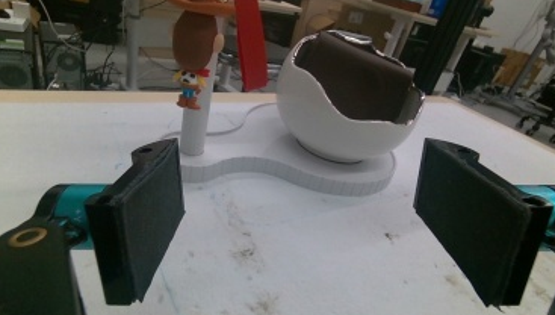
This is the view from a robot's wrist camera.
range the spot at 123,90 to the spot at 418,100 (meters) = 1.758
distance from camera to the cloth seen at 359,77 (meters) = 0.298
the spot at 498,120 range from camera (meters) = 3.072
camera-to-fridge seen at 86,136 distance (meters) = no fridge in this image
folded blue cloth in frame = no
